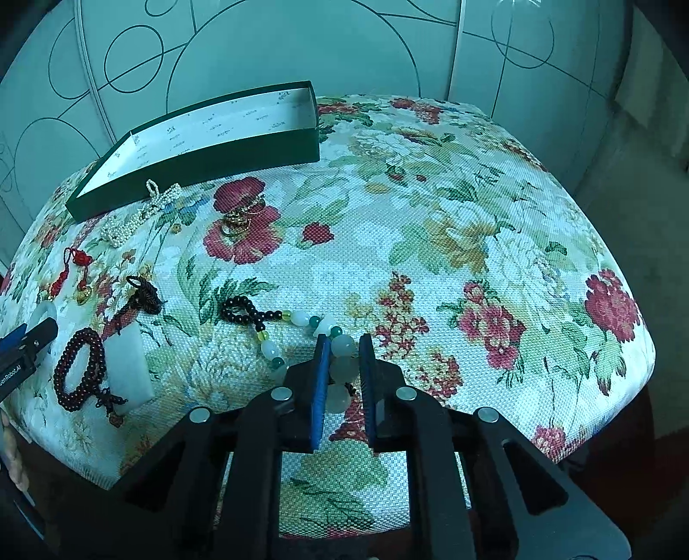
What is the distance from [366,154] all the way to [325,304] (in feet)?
0.556

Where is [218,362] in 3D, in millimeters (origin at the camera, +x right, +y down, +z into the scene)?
(-67, 45, 123)

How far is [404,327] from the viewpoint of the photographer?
0.136 m

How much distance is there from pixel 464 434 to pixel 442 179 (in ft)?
0.691

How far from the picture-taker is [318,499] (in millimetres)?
86

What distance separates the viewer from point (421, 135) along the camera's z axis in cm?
27.4

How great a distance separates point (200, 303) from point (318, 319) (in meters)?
0.075

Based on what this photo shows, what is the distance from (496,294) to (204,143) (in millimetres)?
352

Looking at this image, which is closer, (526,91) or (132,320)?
(132,320)

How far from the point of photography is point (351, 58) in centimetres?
34.4

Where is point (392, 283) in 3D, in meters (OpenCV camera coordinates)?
(0.027, 0.003, 0.152)

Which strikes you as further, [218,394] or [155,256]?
[155,256]

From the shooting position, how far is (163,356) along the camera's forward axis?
123mm

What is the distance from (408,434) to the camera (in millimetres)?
65

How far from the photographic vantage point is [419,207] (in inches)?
7.57

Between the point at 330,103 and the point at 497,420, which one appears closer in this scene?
the point at 497,420

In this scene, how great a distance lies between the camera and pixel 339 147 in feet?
0.810

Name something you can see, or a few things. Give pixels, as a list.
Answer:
- green-and-white bead strand [301, 321]
